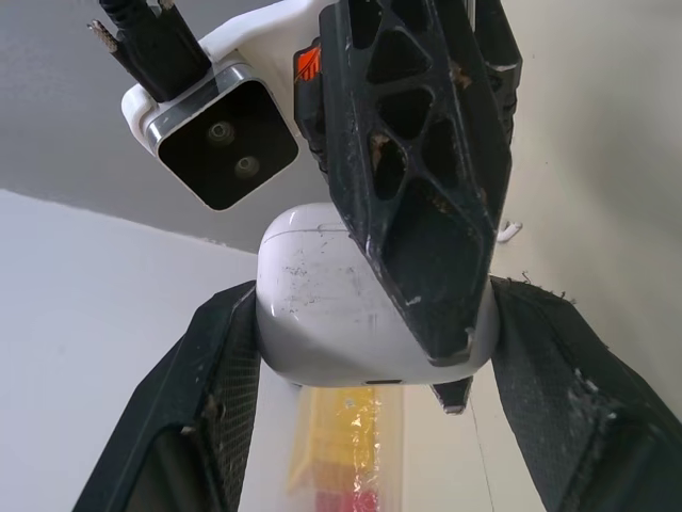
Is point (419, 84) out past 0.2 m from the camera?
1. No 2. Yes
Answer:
1
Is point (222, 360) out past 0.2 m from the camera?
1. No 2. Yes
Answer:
1
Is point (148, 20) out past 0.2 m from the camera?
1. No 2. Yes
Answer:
1
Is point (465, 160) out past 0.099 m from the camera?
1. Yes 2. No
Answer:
2
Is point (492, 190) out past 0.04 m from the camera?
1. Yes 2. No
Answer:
1
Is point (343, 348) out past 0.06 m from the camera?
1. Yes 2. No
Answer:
1
